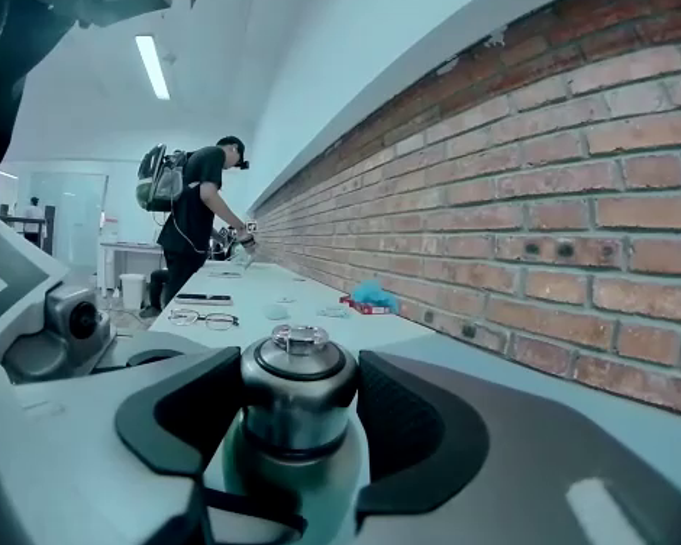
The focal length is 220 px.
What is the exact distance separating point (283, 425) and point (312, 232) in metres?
1.15

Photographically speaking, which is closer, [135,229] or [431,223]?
[431,223]

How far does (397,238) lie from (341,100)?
0.52m

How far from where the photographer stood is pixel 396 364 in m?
0.08

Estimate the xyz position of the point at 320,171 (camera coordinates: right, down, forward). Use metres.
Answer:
(-0.094, -0.542, 1.095)

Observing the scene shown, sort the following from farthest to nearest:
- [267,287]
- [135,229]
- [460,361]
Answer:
[135,229] → [267,287] → [460,361]

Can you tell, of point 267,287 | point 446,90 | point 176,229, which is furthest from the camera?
point 176,229

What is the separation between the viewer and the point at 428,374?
0.238ft

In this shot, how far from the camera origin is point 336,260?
0.94 m

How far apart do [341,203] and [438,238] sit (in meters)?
0.51

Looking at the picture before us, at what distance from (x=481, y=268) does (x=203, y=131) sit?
421.0 cm

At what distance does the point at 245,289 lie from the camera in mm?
713

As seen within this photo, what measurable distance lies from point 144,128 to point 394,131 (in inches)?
160.74

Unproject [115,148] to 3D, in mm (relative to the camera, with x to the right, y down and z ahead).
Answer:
(-3430, -1899, 1946)

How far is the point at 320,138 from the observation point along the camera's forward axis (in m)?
0.85

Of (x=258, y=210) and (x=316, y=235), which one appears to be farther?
(x=258, y=210)

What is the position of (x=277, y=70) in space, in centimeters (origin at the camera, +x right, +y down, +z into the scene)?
(-60.3, -220.9, 173.6)

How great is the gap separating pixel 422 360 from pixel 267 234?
2.25 meters

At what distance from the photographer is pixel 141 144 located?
219.6cm

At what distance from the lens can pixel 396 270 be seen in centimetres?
63.4

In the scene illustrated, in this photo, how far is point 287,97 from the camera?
4.225 ft

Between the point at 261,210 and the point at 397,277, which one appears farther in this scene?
the point at 261,210

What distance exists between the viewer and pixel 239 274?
39.17 inches
